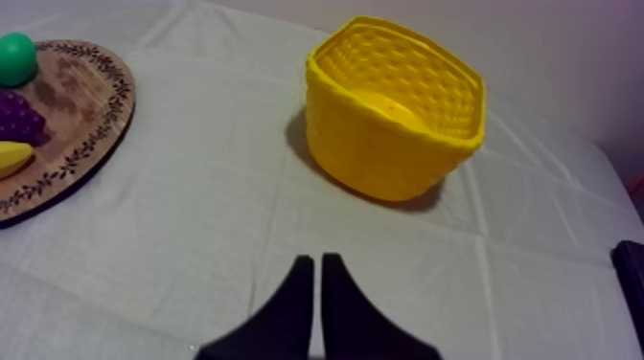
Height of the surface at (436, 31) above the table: 6.8 cm
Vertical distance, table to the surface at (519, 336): 0.0 cm
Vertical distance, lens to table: 26.2 cm
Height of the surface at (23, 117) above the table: 3.5 cm
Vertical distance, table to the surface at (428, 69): 7.1 cm
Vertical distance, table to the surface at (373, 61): 5.0 cm
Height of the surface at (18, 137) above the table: 2.3 cm
